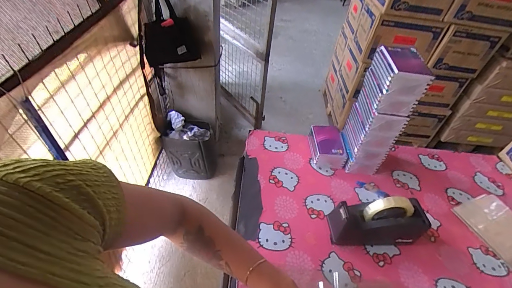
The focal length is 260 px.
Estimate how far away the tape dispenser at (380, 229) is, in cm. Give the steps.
Edge pixels: (328, 225), (429, 220)
Physical size ≈ 23.6 cm
Size in pixels = √((429 − 328)² + (225 − 220)²) = 101 px
Depth = focal length × physical size / size in pixels = 260 × 23.6 / 101 = 60.8 cm
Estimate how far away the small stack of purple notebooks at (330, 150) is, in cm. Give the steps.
Edge pixels: (327, 125), (327, 168)
Physical size ≈ 13.3 cm
Size in pixels = 168 − 125 = 43 px
Depth = focal length × physical size / size in pixels = 260 × 13.3 / 43 = 80.4 cm
